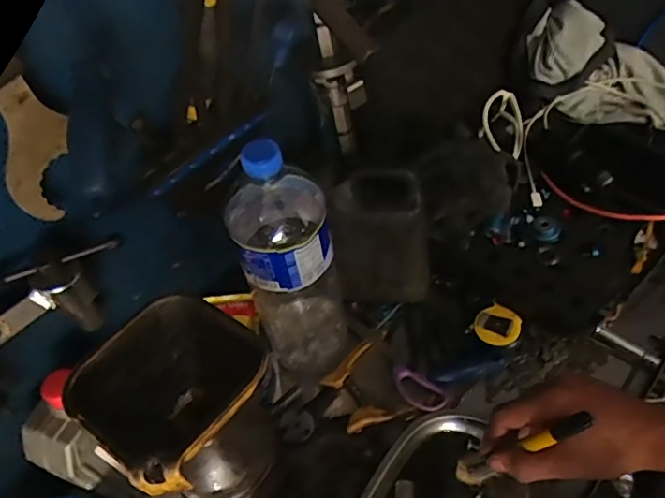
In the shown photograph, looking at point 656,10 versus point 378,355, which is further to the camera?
point 656,10

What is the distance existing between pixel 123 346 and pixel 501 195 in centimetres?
45.3

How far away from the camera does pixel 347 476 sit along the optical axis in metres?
0.561

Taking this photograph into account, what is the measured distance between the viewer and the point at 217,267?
0.592 metres

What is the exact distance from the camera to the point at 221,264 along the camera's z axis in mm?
592

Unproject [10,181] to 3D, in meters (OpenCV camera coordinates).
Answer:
(-0.217, -0.045, 0.387)

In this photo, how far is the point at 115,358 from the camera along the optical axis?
1.066ft

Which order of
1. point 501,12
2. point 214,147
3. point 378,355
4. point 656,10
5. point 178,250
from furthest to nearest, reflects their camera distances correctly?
point 656,10, point 501,12, point 378,355, point 178,250, point 214,147

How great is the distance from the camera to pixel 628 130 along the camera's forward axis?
701 millimetres

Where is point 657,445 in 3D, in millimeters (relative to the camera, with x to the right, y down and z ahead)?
(244, 147, 392)

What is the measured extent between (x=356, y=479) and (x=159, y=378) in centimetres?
30.2

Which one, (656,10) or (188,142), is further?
(656,10)

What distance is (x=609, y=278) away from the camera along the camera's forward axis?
1.976 feet

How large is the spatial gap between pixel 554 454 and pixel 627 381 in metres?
0.226

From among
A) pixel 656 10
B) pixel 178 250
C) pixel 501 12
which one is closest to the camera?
pixel 178 250

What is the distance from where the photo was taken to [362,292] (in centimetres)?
67.1

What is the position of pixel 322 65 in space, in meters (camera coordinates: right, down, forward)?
(-0.009, -0.173, 0.539)

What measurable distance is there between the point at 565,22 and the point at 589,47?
0.150 ft

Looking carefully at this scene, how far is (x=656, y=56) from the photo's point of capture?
0.735 metres

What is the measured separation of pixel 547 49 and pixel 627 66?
0.117 meters

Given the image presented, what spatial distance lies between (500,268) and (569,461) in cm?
27.0

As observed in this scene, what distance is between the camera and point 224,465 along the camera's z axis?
0.352 m

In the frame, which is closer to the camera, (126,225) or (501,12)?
(126,225)
